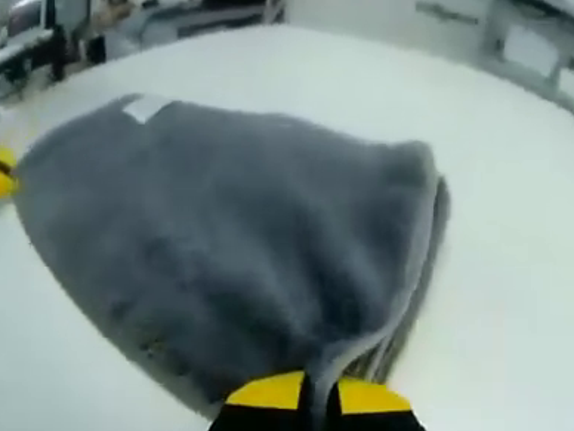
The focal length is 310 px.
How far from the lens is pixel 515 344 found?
0.417 feet

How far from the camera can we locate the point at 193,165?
0.194m

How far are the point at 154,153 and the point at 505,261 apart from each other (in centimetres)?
25.6

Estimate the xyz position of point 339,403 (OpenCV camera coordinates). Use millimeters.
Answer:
(15, 56, 80)

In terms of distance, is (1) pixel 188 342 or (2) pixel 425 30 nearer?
(1) pixel 188 342

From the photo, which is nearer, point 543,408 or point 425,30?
point 543,408

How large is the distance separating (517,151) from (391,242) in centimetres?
30.9

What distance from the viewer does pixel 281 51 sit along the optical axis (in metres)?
0.596

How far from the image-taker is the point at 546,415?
92mm

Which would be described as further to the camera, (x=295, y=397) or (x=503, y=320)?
(x=503, y=320)

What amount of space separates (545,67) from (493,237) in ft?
7.292

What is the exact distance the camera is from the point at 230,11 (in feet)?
6.910

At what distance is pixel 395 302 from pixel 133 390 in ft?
0.392

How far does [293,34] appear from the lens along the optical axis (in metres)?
0.800

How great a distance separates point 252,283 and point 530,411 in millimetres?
153

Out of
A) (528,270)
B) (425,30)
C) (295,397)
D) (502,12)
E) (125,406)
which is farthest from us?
(425,30)

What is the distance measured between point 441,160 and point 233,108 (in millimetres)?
224

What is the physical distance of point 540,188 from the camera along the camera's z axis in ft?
0.818

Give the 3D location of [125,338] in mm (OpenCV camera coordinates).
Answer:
(-75, 55, 122)

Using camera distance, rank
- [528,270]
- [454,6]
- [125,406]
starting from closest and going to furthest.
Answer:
[125,406]
[528,270]
[454,6]

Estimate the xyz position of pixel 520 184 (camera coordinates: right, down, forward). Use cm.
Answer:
(23.1, -3.5, 25.0)

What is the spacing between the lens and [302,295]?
123 millimetres

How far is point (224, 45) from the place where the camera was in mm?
651
